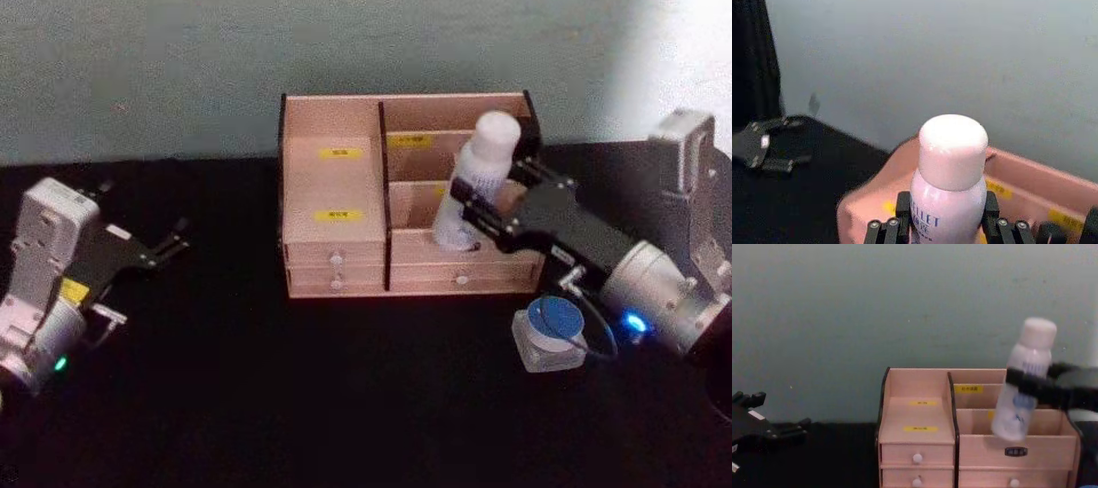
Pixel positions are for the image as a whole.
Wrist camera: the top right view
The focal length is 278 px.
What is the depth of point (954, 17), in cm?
46.6
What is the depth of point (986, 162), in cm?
36.2
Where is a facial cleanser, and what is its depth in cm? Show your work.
Position in the image: (948, 191)
Edge pixels: (910, 187), (985, 189)
Size in the image = sqrt((985 - 910)^2 + (189 - 187)^2) = 75 px
Physical size: about 3.8 cm
Depth = focal length * physical size / size in the image = 278 * 3.8 / 75 = 14.1 cm
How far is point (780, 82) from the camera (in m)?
0.962
